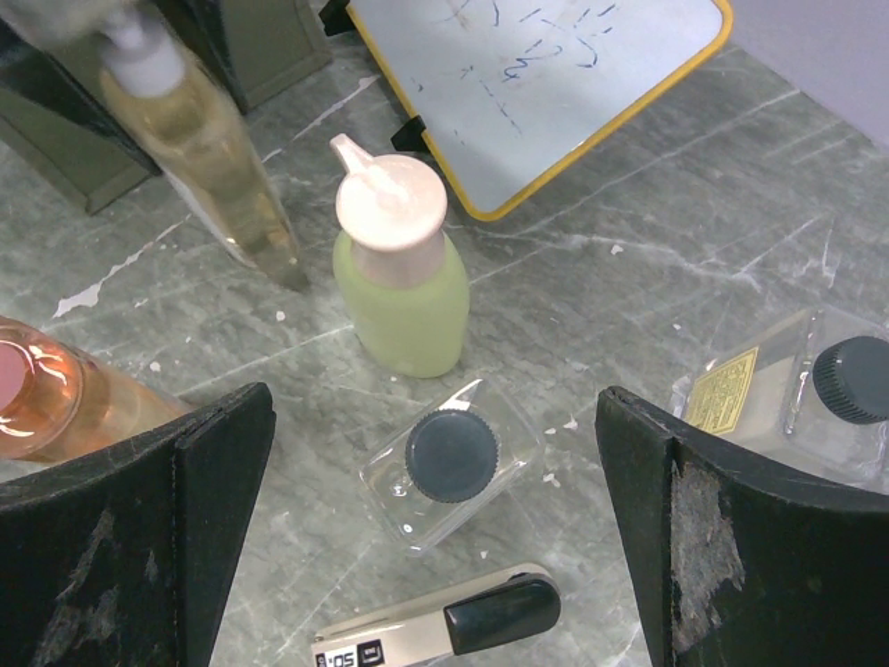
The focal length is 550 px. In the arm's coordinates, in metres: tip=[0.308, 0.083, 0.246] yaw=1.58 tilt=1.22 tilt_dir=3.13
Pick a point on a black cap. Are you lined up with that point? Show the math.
Black cap: pixel (452, 445)
Going straight down, the gripper lands at: (441, 427)
Gap right in the image ≈ 0.004 m
Gap up in the image ≈ -0.007 m
Image right, in the arm's axes = (cos(yaw), sin(yaw)) = (cos(1.58), sin(1.58)) = (-0.009, 1.000)
Image up, in the arm's axes = (-sin(yaw), cos(yaw)) = (-1.000, -0.009)
Move = gap right × image right + gap up × image up = 0.004 × (-0.009, 1.000) + (-0.007) × (-1.000, -0.009) = (0.007, 0.004) m
Target = tip + move = (0.308, 0.083) + (0.007, 0.004) = (0.315, 0.087) m
Length of the move = √(0.007² + 0.004²) = 0.008 m
Lined up (within 0.02 m)? 0.008 < 0.02, so yes
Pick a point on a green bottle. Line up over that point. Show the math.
Green bottle: pixel (399, 274)
Going straight down, the gripper lands at: (441, 427)
Gap right in the image ≈ -0.019 m
Gap up in the image ≈ 0.074 m
Image right, in the arm's axes = (cos(yaw), sin(yaw)) = (cos(1.58), sin(1.58)) = (-0.009, 1.000)
Image up, in the arm's axes = (-sin(yaw), cos(yaw)) = (-1.000, -0.009)
Move = gap right × image right + gap up × image up = -0.019 × (-0.009, 1.000) + 0.074 × (-1.000, -0.009) = (-0.074, -0.020) m
Target = tip + move = (0.308, 0.083) + (-0.074, -0.020) = (0.234, 0.063) m
Length of the move = √((-0.074)² + (-0.020)²) = 0.077 m
Already lined up (within 0.02 m)? 0.077 ≥ 0.02, so no
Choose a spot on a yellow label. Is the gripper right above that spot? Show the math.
Yellow label: pixel (717, 396)
Going straight down, the gripper lands at: (441, 427)
Gap right in the image ≈ 0.158 m
Gap up in the image ≈ 0.034 m
Image right, in the arm's axes = (cos(yaw), sin(yaw)) = (cos(1.58), sin(1.58)) = (-0.009, 1.000)
Image up, in the arm's axes = (-sin(yaw), cos(yaw)) = (-1.000, -0.009)
Move = gap right × image right + gap up × image up = 0.158 × (-0.009, 1.000) + 0.034 × (-1.000, -0.009) = (-0.035, 0.158) m
Target = tip + move = (0.308, 0.083) + (-0.035, 0.158) = (0.273, 0.241) m
Length of the move = √((-0.035)² + 0.158²) = 0.162 m
Lined up (within 0.02 m)? 0.162 ≥ 0.02, so no
